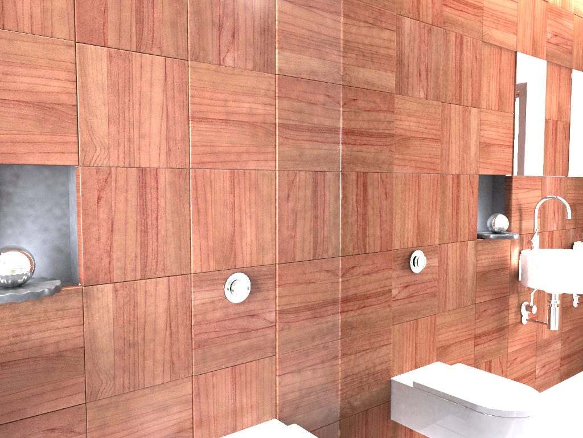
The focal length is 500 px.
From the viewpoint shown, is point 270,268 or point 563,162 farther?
point 270,268

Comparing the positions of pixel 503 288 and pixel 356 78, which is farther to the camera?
pixel 356 78

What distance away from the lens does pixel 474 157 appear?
1.44 m

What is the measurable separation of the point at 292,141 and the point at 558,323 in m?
0.97

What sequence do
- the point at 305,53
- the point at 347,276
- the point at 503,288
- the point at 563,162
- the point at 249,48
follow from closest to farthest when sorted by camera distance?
the point at 563,162 < the point at 503,288 < the point at 249,48 < the point at 305,53 < the point at 347,276

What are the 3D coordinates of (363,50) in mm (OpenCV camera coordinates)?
(252, -588, 1766)

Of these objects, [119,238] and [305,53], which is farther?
[305,53]

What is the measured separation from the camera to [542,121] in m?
1.29

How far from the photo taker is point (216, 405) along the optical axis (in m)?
1.61

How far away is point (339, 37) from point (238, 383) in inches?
49.6

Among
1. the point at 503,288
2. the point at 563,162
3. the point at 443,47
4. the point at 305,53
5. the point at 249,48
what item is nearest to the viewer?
the point at 563,162

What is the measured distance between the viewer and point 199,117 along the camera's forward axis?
1519 millimetres

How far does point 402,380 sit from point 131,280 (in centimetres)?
94

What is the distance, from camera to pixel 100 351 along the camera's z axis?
1.38 m

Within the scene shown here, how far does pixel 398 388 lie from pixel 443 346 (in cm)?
26

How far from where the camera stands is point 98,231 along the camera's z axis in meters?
1.36

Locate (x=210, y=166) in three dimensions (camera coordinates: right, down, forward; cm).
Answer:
(-25, -16, 155)

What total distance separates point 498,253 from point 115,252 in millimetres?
1058

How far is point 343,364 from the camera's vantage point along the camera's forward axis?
6.28 feet

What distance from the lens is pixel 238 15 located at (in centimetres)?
158

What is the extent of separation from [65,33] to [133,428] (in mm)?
1091

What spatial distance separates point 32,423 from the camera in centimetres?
128

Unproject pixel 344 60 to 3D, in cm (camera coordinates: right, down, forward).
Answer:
(19, -58, 184)
